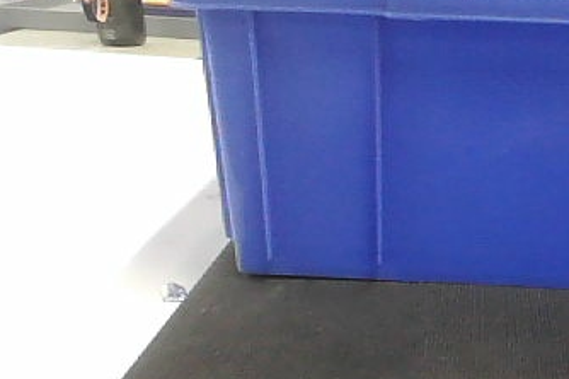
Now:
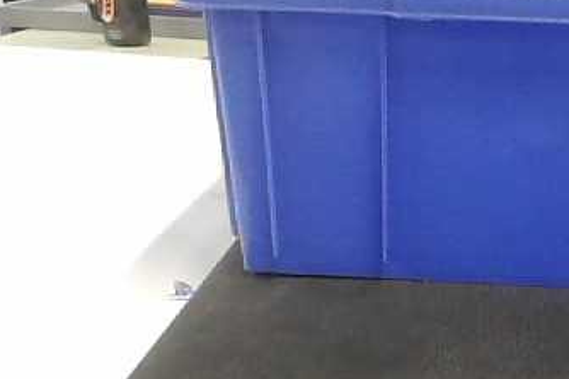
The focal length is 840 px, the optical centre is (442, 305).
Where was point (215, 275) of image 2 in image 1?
[209, 277]
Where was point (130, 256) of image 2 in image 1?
[123, 258]
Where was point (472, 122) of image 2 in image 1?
[467, 122]
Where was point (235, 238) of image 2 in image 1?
[229, 239]
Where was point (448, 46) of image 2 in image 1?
[443, 47]
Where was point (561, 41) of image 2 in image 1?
[556, 41]
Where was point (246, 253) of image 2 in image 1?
[239, 254]
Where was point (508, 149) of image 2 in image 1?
[503, 149]
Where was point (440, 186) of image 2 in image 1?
[435, 187]
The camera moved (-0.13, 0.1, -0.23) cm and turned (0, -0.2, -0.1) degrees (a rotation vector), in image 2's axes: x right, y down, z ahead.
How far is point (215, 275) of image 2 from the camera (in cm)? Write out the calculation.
Match in image 1: (209, 277)
Lens distortion: small
With the camera's turn undone = (209, 277) rotated by (0, 0.2, 0.1) degrees = (212, 277)
Disparity in x = 212 - 215 = -3 px, too small to triangulate
Depth ≈ 51.7 cm
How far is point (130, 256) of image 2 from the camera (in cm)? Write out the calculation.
Match in image 1: (123, 258)
Lens distortion: small
With the camera's turn undone = (123, 258) rotated by (0, 0.2, 0.1) degrees = (126, 258)
Disparity in x = 126 - 130 = -4 px, too small to triangulate
Depth ≈ 54.6 cm
